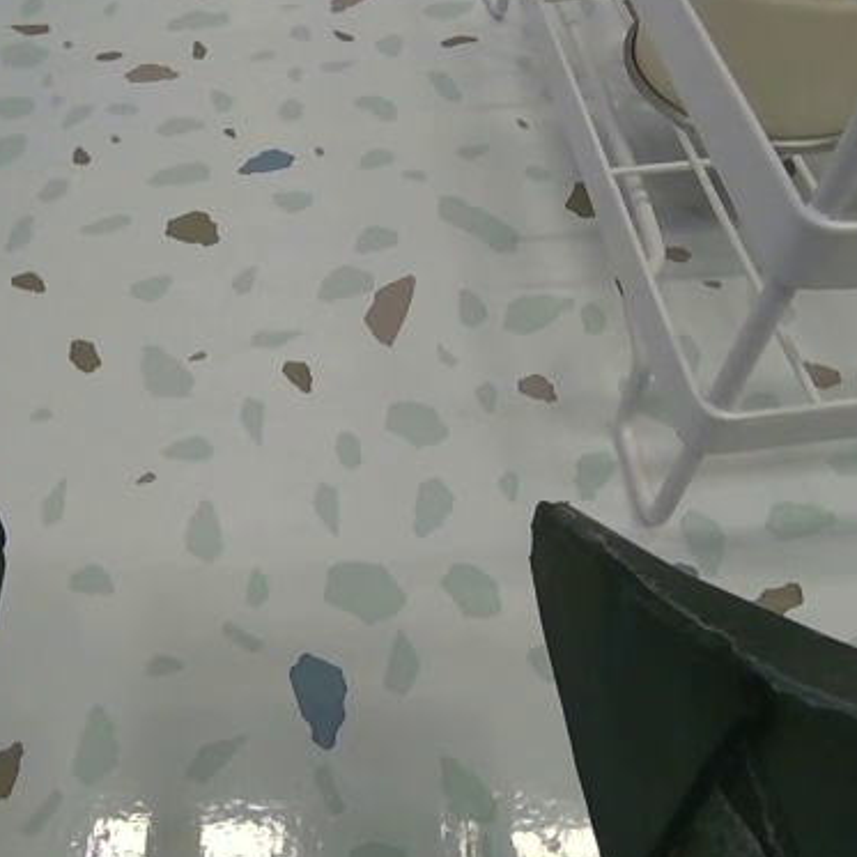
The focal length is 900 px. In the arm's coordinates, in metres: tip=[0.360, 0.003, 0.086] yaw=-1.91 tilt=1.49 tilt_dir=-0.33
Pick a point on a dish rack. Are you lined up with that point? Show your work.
Dish rack: pixel (848, 251)
Going straight down, the gripper lands at: (313, 681)
Offset right in the image ≈ 0.093 m
Offset up in the image ≈ 0.029 m
Image right, in the arm's axes = (cos(yaw), sin(yaw)) = (cos(-1.91), sin(-1.91)) = (-0.333, -0.943)
Image up, in the arm's axes = (-sin(yaw), cos(yaw)) = (0.943, -0.333)
Move = offset right * image right + offset up * image up = 0.093 * (-0.333, -0.943) + 0.029 * (0.943, -0.333) = (-0.004, -0.097) m
Target = tip + move = (0.360, 0.003) + (-0.004, -0.097) = (0.356, -0.094) m
Distance to move = sqrt((-0.004)^2 + (-0.097)^2) = 0.097 m
Lined up (within 0.02 m)? 0.097 >= 0.02, so no
